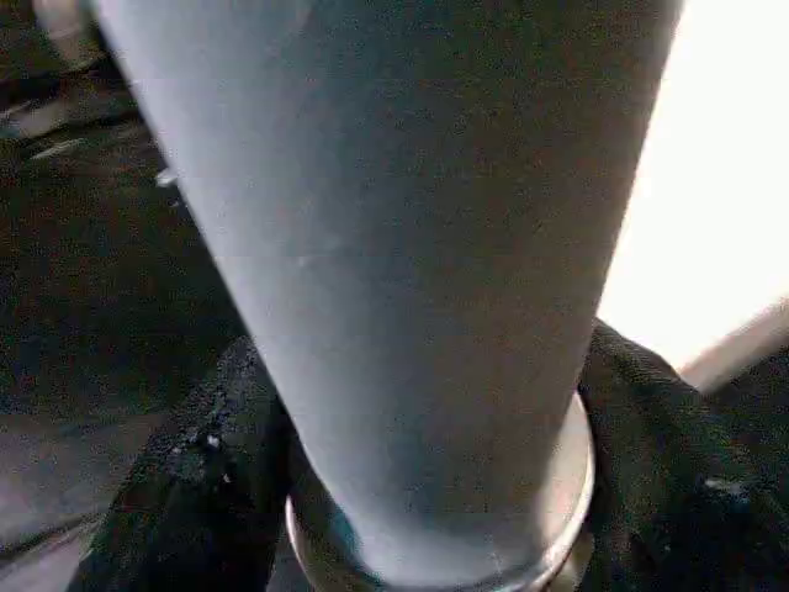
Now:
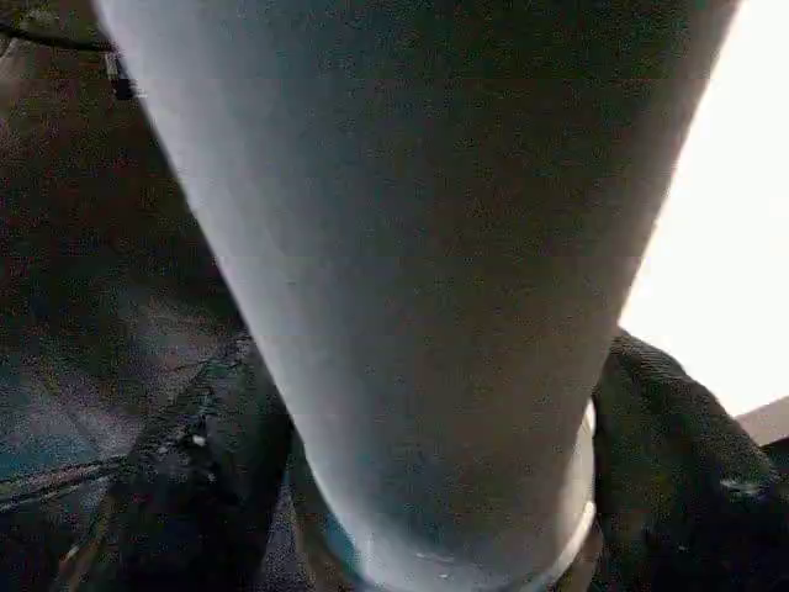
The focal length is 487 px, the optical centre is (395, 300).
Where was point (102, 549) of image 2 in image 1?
on the gripper
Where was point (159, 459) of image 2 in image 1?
on the gripper
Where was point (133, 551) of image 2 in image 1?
on the gripper
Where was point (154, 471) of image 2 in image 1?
on the gripper
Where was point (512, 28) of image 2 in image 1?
on the gripper
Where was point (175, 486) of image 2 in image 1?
on the gripper
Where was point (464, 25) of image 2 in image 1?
on the gripper
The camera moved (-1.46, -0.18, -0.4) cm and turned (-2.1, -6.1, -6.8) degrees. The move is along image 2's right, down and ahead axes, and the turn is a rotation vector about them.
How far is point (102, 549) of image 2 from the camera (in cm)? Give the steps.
Same point in image 1: it moves with the camera, so can't triangulate
Depth by eye ≈ 5.4 cm
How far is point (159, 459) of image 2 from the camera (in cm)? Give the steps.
Same point in image 1: it moves with the camera, so can't triangulate
Depth by eye ≈ 6.2 cm
